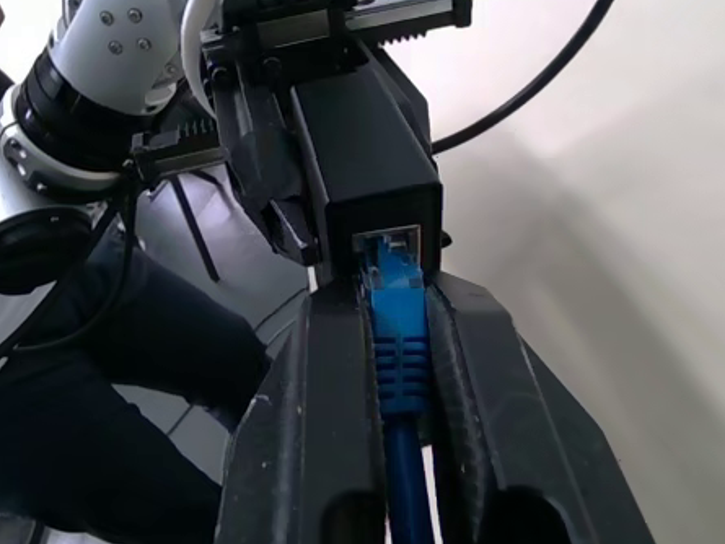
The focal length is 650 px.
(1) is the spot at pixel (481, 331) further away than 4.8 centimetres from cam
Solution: yes
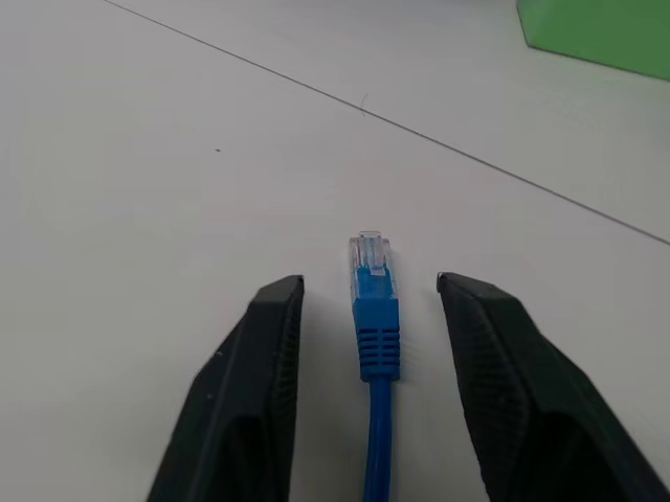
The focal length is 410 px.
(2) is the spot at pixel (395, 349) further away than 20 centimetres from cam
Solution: no
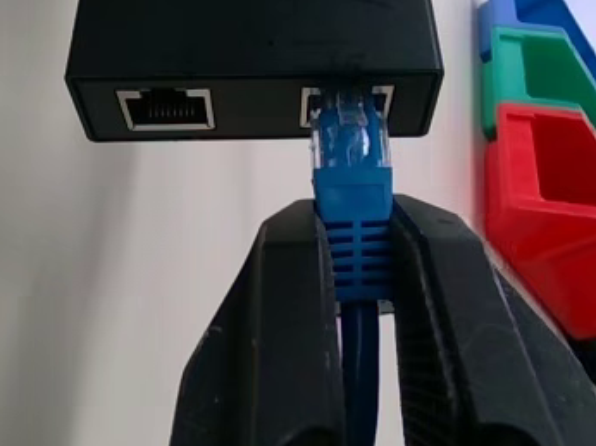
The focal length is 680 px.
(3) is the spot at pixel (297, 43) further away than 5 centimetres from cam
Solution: yes
